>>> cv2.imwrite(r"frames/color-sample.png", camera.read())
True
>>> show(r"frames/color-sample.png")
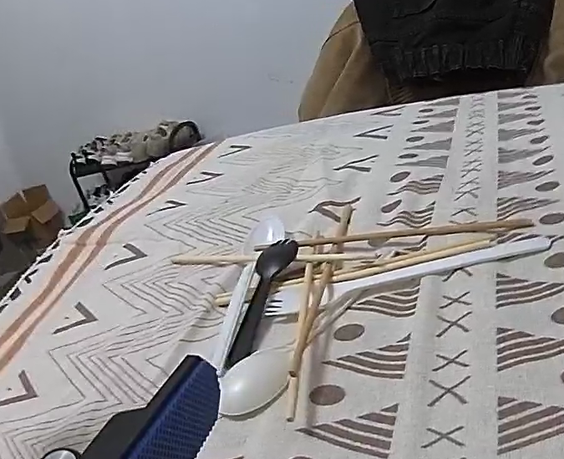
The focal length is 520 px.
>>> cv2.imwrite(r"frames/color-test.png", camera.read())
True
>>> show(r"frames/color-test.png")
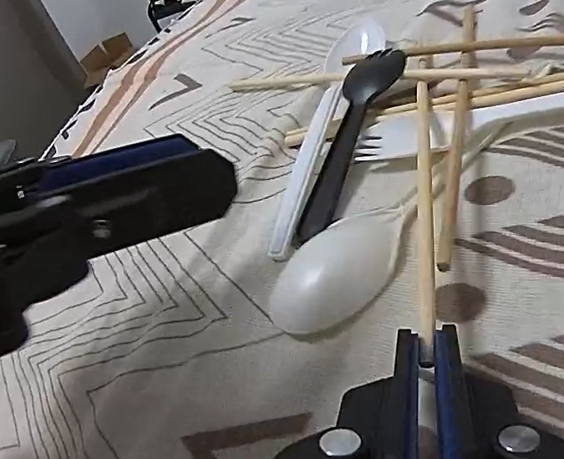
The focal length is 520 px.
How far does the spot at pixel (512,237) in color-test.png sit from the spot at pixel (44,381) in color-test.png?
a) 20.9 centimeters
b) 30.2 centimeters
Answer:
a)
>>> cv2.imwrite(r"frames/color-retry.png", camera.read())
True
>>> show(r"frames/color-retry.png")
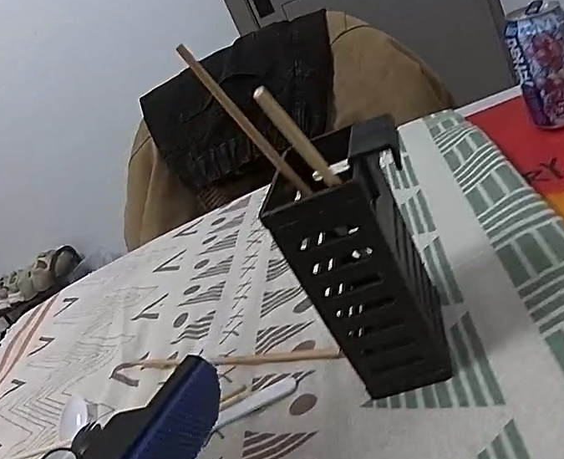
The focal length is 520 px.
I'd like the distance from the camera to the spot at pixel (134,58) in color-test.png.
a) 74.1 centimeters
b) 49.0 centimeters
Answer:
b)
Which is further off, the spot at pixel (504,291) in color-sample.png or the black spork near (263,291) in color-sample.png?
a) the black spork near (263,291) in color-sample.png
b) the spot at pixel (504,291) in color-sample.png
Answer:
a)
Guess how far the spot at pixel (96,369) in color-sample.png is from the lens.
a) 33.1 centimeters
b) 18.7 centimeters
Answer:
a)
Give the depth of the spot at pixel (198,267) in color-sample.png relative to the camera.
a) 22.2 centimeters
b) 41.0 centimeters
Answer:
b)
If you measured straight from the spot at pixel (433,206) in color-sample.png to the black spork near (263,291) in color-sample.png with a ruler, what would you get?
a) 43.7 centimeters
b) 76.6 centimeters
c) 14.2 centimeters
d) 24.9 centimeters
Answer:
c)
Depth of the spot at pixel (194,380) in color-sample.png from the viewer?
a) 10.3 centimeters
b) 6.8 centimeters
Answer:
a)
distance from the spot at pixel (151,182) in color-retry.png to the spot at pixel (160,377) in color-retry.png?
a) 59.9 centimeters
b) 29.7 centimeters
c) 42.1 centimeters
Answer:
c)
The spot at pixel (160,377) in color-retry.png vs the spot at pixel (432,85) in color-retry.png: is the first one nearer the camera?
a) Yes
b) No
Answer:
a)
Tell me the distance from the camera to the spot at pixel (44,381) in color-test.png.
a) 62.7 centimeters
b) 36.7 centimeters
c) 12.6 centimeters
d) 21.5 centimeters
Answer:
d)
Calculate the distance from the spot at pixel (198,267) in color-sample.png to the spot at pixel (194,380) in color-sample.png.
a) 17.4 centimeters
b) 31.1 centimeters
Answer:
b)
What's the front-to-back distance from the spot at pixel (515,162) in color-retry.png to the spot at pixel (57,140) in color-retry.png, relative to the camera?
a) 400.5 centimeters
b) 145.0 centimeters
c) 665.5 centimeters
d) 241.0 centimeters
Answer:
b)
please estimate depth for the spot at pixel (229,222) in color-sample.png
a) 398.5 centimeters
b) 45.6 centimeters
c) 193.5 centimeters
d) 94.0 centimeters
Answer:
b)
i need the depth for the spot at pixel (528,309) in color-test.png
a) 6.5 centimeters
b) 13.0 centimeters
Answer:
b)
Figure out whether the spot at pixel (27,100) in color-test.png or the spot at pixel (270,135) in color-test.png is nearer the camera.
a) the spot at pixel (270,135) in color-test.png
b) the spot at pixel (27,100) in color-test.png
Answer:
a)
